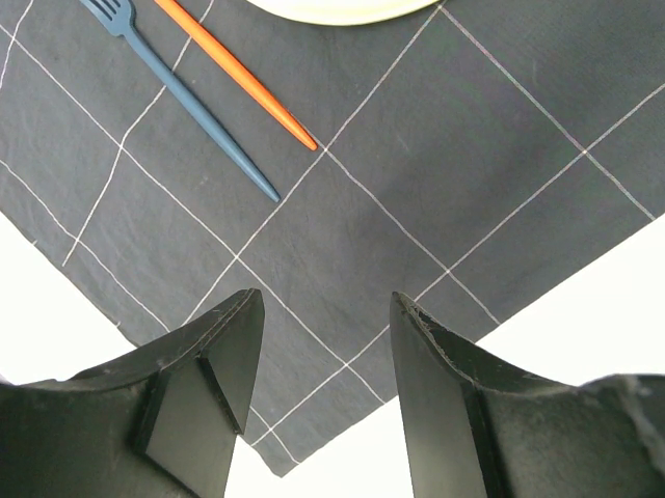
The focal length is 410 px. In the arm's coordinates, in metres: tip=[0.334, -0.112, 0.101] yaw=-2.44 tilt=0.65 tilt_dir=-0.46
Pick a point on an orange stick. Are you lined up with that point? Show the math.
Orange stick: pixel (255, 87)
Where the gripper would land, going straight down: (375, 237)
Error right in the picture ≈ -0.068 m
Error up in the picture ≈ 0.081 m
Picture right, in the arm's axes = (cos(yaw), sin(yaw)) = (cos(-2.44), sin(-2.44)) = (-0.764, -0.645)
Picture up, in the arm's axes = (-sin(yaw), cos(yaw)) = (0.645, -0.764)
Move = error right × picture right + error up × picture up = -0.068 × (-0.764, -0.645) + 0.081 × (0.645, -0.764) = (0.104, -0.018) m
New position = tip + move = (0.334, -0.112) + (0.104, -0.018) = (0.438, -0.130) m
Length of the move = √(0.104² + (-0.018)²) = 0.106 m
Lined up (within 0.02 m)? 0.106 ≥ 0.02, so no
